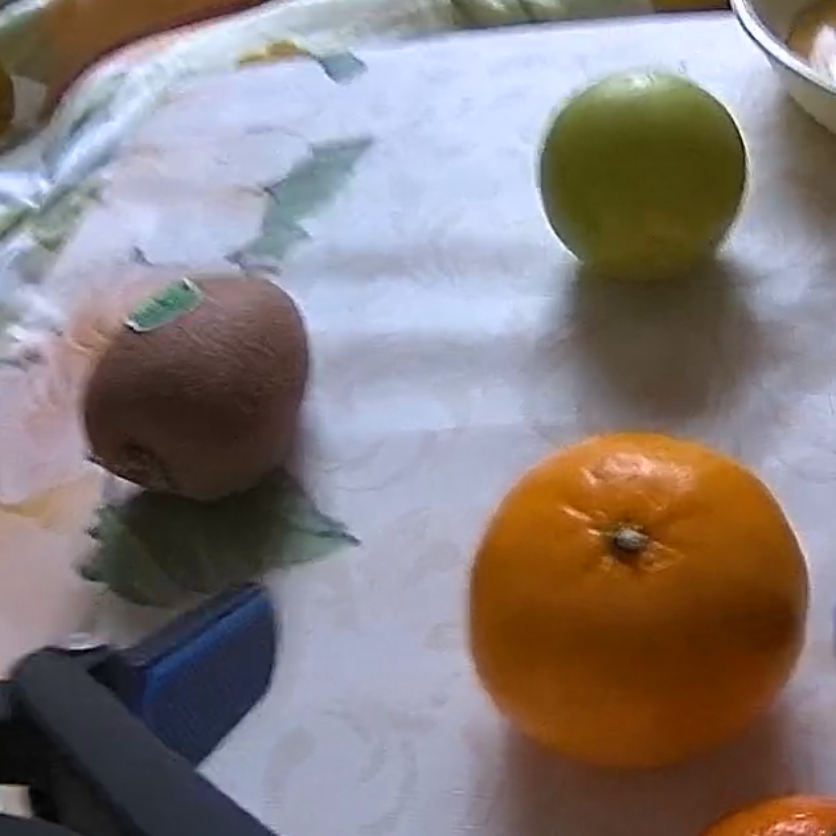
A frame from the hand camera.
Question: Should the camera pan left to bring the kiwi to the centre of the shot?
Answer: Yes

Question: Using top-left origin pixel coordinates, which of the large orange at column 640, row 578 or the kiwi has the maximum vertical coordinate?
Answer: The large orange

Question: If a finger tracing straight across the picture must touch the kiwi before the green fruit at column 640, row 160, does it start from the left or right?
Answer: Left

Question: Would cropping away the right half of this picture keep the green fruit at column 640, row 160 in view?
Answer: No

